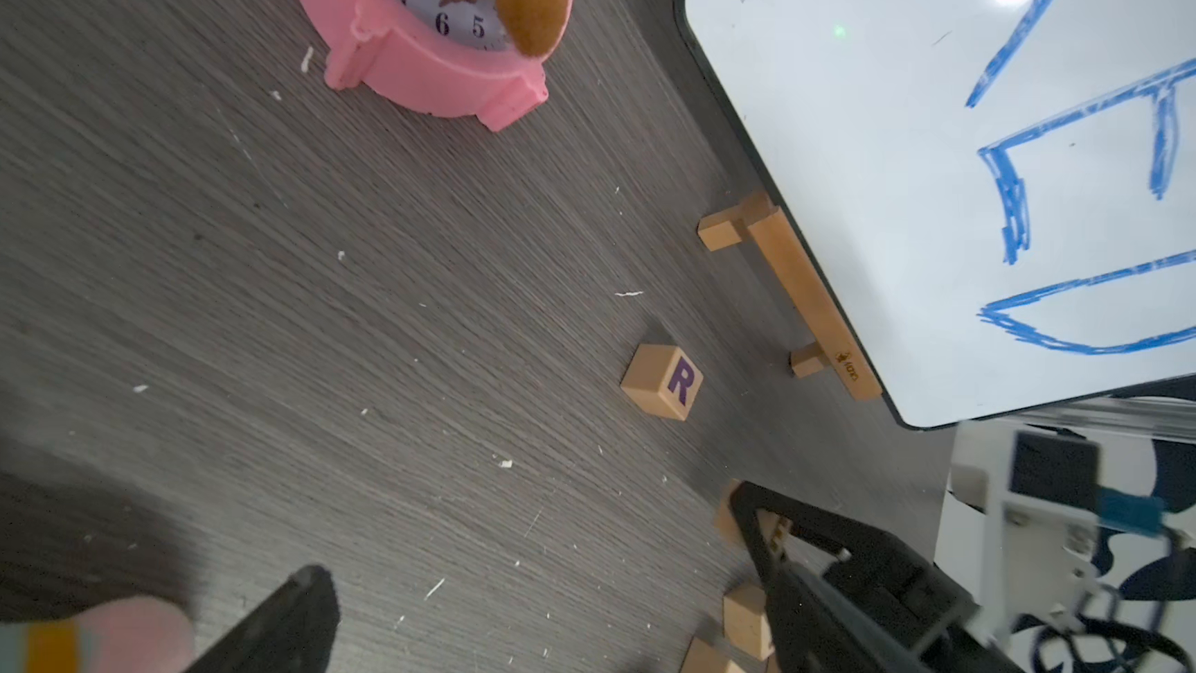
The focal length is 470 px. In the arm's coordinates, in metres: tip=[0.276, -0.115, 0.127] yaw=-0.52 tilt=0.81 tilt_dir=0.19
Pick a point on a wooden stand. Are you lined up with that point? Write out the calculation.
Wooden stand: pixel (793, 274)
Spot straight below the gripper: (362, 474)
Gap right in the image ≈ 0.241 m
Gap up in the image ≈ 0.086 m
Image right, in the arm's axes = (cos(yaw), sin(yaw)) = (cos(-0.52), sin(-0.52)) = (0.868, -0.497)
Image up, in the arm's axes = (-sin(yaw), cos(yaw)) = (0.497, 0.868)
Move = gap right × image right + gap up × image up = 0.241 × (0.868, -0.497) + 0.086 × (0.497, 0.868) = (0.252, -0.045) m
Goal = tip + move = (0.276, -0.115) + (0.252, -0.045) = (0.528, -0.160) m
Length of the move = √(0.252² + (-0.045)²) = 0.256 m
Lined up (within 0.02 m)? 0.256 ≥ 0.02, so no
